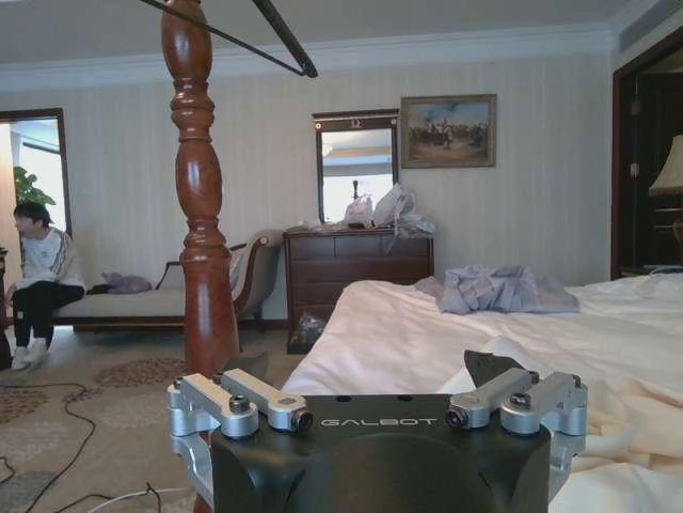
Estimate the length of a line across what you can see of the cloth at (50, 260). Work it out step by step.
True size ≈ 40.4 cm
Opposite edges: (50, 229), (50, 281)
Size in the image = 281 - 229 = 52 px
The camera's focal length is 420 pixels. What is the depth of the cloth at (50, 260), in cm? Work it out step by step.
Distance = focal length × true size / size in the image = 420 × 40.4 / 52 = 326.3 cm
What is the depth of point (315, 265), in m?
3.320
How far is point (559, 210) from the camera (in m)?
3.619
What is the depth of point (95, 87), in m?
3.876
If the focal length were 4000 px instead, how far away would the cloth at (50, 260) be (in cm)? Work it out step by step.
Distance = focal length × true size / size in the image = 4000 × 40.4 / 52 = 3107.7 cm
